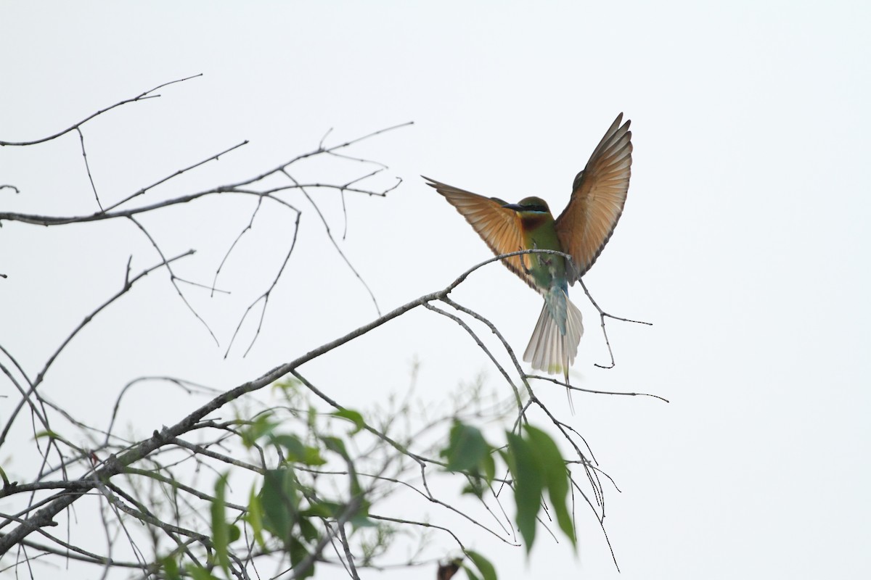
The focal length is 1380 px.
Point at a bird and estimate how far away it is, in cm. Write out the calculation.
Location: (554, 235)
Endpoints: (525, 361), (617, 116)
Span in the image = √((617 − 525)² + (361 − 116)²) = 262 px
True span ≈ 26.0 cm
Depth = focal length × true span / span in the image = 1380 × 26.0 / 262 = 136.9 cm
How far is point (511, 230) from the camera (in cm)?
146.0
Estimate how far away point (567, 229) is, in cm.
140.7
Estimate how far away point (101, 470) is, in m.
0.829
